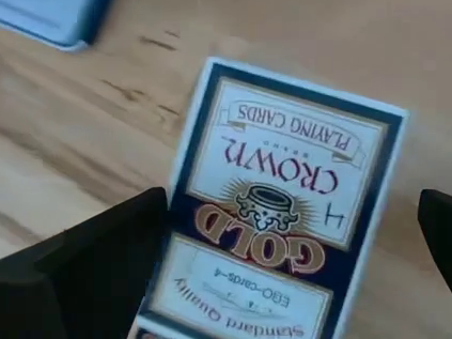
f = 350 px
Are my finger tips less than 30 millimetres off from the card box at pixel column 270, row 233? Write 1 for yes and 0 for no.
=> 1
